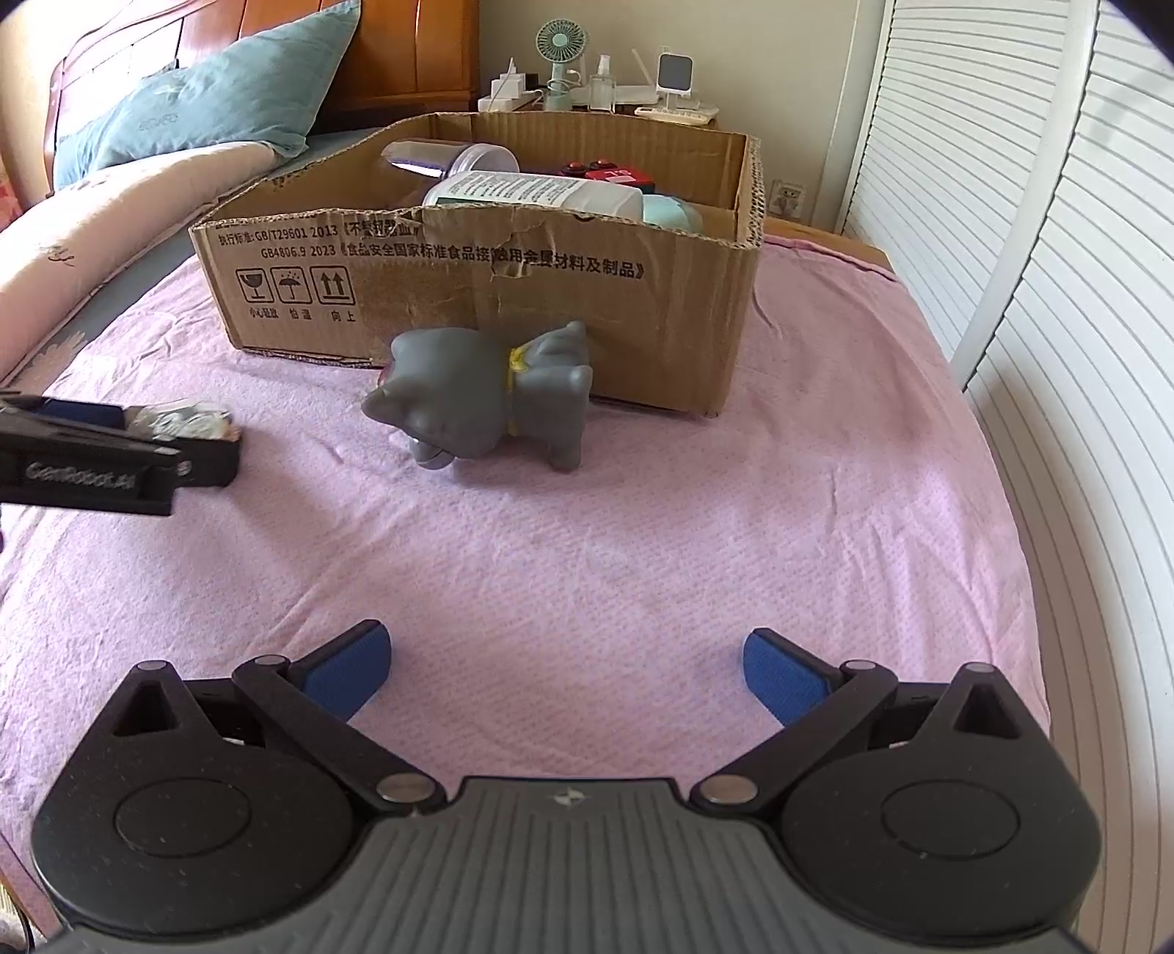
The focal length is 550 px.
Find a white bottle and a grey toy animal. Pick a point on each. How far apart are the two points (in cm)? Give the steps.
White bottle: at (601, 97), depth ≈ 87.9 cm
Grey toy animal: at (458, 389), depth ≈ 16.9 cm
Difference in the image plane ≈ 78.6 cm
Depth difference = 87.9 − 16.9 = 71.0 cm
Straight-line distance = √(difference in the image plane² + depth difference²) = √(78.6² + 71.0²) = 105.9 cm
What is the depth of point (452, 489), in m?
0.189
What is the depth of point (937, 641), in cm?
15.0
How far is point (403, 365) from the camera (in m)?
0.176
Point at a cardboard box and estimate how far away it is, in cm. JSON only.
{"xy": [315, 276], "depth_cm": 20.0}
